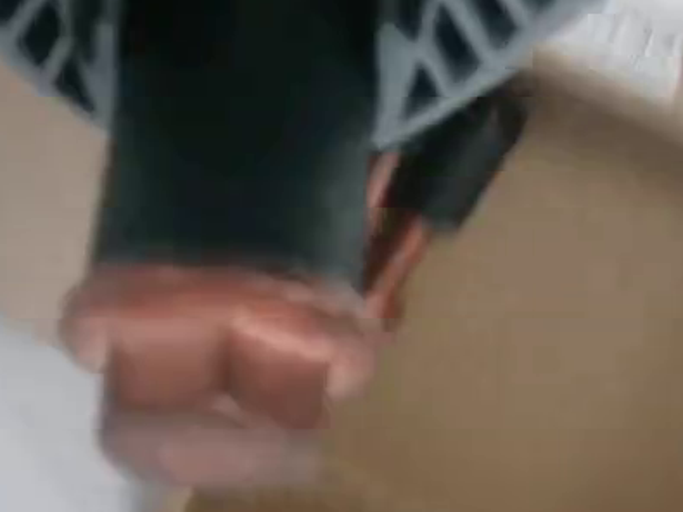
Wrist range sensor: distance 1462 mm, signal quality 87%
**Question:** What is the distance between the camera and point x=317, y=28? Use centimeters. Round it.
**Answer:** 8 centimetres

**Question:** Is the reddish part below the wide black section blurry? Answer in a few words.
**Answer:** Yes, it is blurry.

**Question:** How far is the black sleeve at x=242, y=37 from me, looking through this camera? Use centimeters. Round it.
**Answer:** 8 centimetres

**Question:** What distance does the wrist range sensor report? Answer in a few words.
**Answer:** 1462 mm

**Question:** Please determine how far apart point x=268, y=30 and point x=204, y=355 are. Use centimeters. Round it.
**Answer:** 3 centimetres

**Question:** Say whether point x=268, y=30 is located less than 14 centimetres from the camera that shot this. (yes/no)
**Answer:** Yes

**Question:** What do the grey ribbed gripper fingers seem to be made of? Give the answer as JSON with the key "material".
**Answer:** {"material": "plastic"}

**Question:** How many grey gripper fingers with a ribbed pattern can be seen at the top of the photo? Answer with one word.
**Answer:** Two

